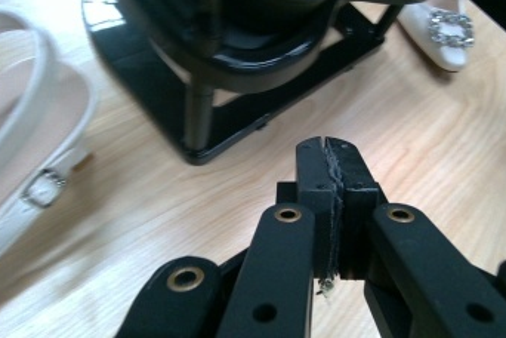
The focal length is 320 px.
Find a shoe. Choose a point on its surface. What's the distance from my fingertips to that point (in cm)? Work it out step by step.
Where the fingertips would meet: pixel (320, 165), depth: about 11.2 cm
Shoe: pixel (438, 28), depth: about 35.9 cm
Forward = object depth - fingertip depth = 35.9 - 11.2 = 24.7 cm
Right of the fingertips: about 15.5 cm
Down from the fingertips: about -14.9 cm
Straight-line distance = sqrt(forward^2 + right^2 + down^2) = sqrt(24.7^2 + 15.5^2 + (-14.9)^2) = 32.7 cm
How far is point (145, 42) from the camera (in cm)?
25.9
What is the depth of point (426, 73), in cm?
37.7
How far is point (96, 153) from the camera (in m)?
0.220
